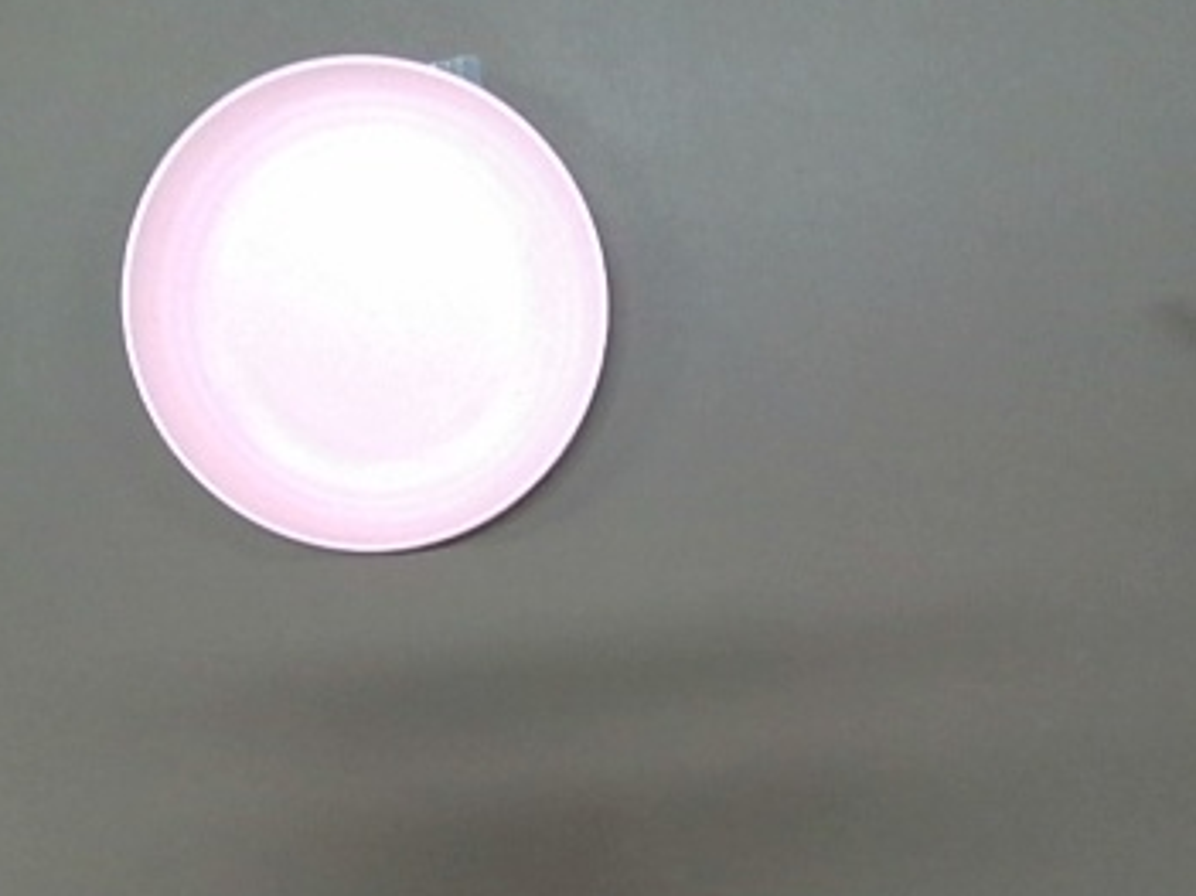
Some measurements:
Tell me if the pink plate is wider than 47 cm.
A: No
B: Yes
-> A
